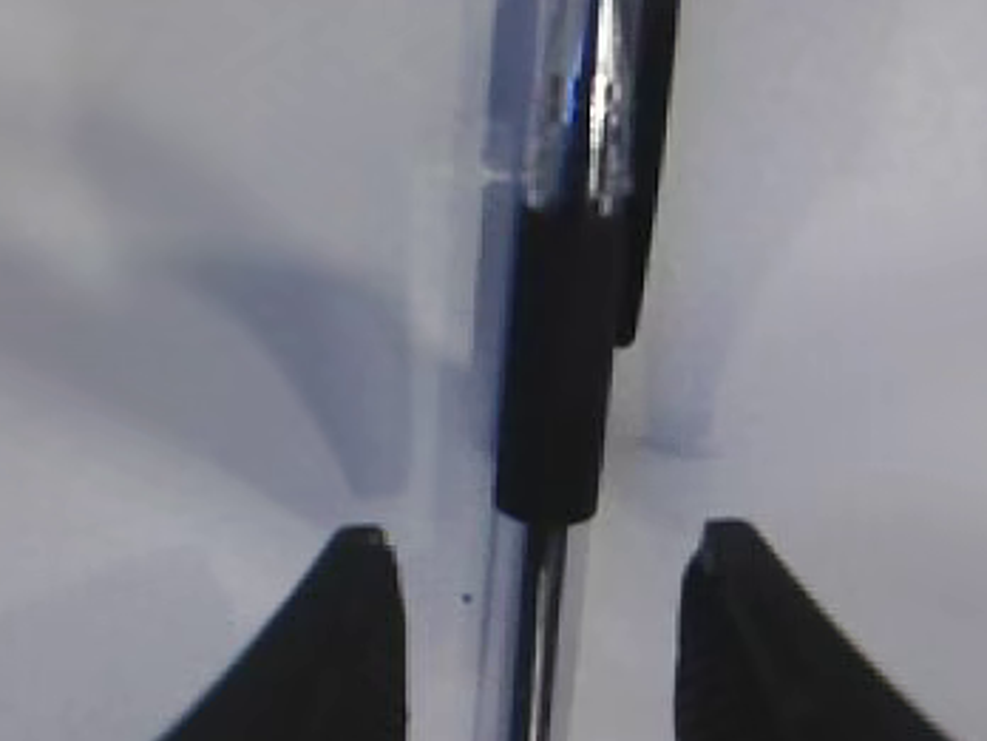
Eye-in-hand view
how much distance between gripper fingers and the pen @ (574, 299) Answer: 0.024m
